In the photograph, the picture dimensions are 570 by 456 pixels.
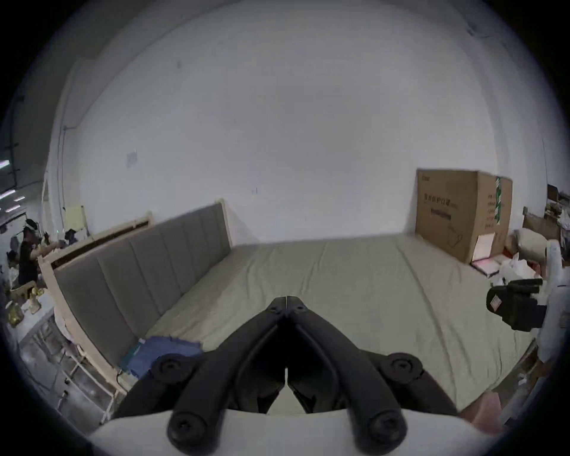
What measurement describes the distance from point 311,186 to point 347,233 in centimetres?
43.1

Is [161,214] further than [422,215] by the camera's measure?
Yes

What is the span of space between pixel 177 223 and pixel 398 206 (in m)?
1.425

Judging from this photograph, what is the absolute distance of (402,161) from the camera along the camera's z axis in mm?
977

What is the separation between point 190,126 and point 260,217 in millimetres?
983

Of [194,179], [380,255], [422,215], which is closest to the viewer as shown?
[380,255]

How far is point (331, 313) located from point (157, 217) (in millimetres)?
1694

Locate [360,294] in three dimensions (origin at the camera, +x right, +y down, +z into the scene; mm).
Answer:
(288, 253, 573)

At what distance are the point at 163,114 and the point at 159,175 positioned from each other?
0.595m

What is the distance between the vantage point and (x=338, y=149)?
102.9cm

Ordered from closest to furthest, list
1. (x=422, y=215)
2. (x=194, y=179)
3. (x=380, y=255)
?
1. (x=380, y=255)
2. (x=422, y=215)
3. (x=194, y=179)

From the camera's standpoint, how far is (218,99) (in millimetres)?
995

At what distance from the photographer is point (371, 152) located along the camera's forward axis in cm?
100.0

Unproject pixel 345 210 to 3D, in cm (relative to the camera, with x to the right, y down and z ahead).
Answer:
(42.1, -13.2, 113.9)

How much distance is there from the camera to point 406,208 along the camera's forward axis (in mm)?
1072

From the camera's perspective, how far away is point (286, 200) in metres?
1.174

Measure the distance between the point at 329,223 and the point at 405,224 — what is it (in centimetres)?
62.8

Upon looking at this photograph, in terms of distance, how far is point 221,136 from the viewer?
1.089 m

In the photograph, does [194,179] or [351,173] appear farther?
[194,179]

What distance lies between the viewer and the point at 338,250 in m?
0.984

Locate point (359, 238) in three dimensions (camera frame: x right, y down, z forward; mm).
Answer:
(529, 69, 1123)

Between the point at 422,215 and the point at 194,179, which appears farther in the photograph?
the point at 194,179

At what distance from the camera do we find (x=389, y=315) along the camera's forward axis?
439 millimetres
